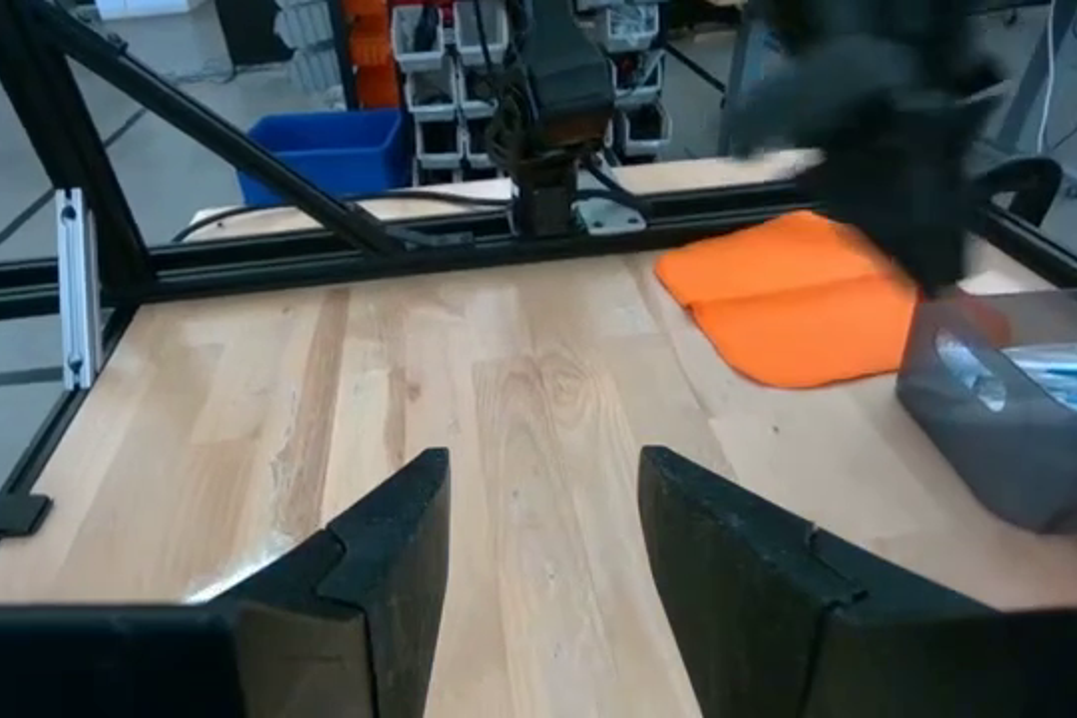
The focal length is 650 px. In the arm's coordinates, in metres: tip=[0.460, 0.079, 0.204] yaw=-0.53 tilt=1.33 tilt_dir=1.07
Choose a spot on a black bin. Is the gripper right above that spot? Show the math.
Black bin: pixel (1028, 449)
Going straight down, the gripper lands: below the picture
Error right in the picture: about 0.237 m
Error up in the picture: about 0.152 m
Picture right, in the arm's axes = (cos(yaw), sin(yaw)) = (cos(-0.53), sin(-0.53)) = (0.863, -0.506)
Picture up, in the arm's axes = (-sin(yaw), cos(yaw)) = (0.506, 0.863)
Move = error right * picture right + error up * picture up = 0.237 * (0.863, -0.506) + 0.152 * (0.506, 0.863) = (0.281, 0.011) m
Goal = tip + move = (0.460, 0.079) + (0.281, 0.011) = (0.741, 0.090) m
Length of the move = sqrt(0.281^2 + 0.011^2) = 0.281 m
Lined up (within 0.02 m)? 0.281 >= 0.02, so no
